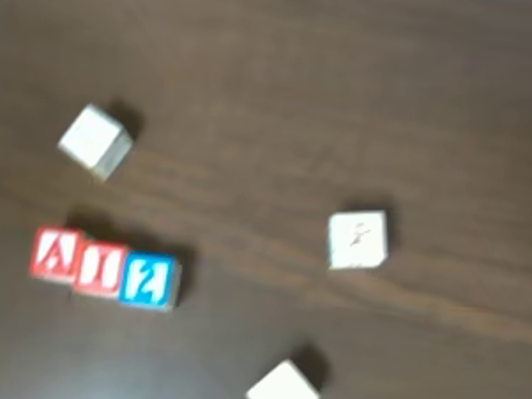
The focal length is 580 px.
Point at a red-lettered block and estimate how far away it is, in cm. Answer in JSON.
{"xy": [98, 283], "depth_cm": 35.3}
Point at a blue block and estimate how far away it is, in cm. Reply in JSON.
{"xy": [152, 269], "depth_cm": 35.0}
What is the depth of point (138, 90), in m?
0.40
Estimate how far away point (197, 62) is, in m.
0.40
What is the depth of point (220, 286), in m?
0.38
